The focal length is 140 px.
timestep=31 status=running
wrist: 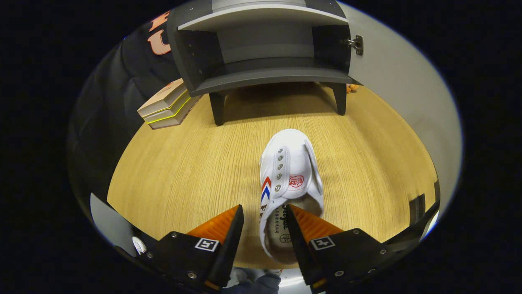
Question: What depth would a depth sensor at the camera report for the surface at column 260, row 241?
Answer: 14.6 centimetres

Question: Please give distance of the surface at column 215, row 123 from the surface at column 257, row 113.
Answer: 10.9 centimetres

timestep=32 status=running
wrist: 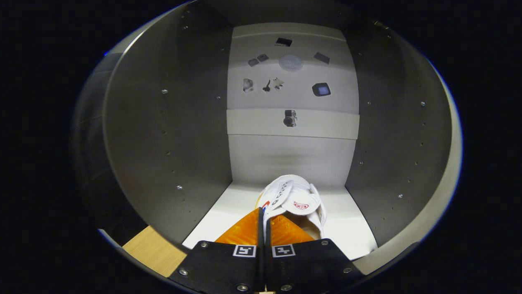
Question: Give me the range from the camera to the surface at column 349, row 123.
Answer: 29.7 centimetres

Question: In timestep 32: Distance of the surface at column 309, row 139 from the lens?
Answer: 33.2 centimetres

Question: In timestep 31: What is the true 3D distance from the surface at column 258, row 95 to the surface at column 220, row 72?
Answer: 15.1 centimetres

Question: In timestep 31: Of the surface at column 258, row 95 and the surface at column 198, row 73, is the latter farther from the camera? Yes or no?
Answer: no

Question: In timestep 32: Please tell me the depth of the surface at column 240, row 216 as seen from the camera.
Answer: 24.3 centimetres

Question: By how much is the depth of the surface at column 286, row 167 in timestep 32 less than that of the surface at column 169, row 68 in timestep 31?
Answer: 14.7 centimetres

